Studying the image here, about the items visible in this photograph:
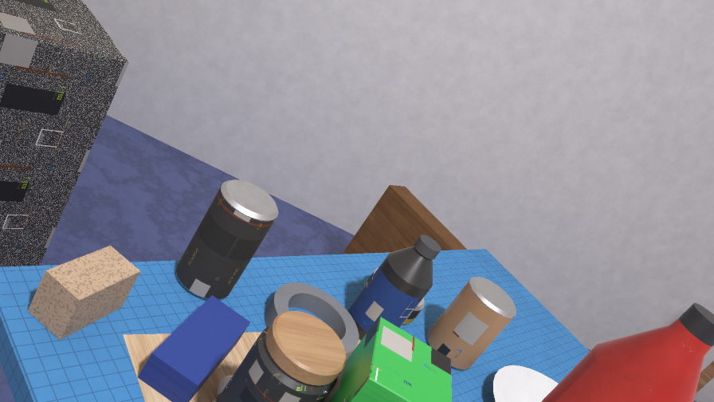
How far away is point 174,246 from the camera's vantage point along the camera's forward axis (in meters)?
2.281

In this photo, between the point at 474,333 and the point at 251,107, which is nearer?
the point at 474,333

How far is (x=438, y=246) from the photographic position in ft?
2.420

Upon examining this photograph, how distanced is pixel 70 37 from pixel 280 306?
931mm

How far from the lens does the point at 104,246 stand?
6.811 feet

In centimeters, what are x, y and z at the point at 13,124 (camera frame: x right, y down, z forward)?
(-72.6, -16.2, 129.5)

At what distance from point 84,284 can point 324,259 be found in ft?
1.315

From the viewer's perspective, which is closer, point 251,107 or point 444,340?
point 444,340

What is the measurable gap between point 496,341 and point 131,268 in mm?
597

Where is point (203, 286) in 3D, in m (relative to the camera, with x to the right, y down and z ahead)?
(-0.162, 0.091, 0.649)

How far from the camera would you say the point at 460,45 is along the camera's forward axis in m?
2.744

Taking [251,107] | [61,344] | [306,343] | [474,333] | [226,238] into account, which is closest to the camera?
[306,343]

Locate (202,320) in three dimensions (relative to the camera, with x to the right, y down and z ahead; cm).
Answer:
(-14.7, 11.4, 58.6)

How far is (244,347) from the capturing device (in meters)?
0.635

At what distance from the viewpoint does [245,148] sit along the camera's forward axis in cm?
291.5

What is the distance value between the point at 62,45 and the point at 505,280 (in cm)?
100.6

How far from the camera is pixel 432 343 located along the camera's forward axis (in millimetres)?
827

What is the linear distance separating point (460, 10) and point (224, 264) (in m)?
2.299

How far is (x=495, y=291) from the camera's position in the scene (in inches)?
32.25

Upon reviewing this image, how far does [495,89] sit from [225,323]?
2.463 m

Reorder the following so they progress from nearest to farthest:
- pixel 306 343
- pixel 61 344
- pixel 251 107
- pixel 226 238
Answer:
1. pixel 306 343
2. pixel 61 344
3. pixel 226 238
4. pixel 251 107

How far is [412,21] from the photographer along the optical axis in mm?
2680
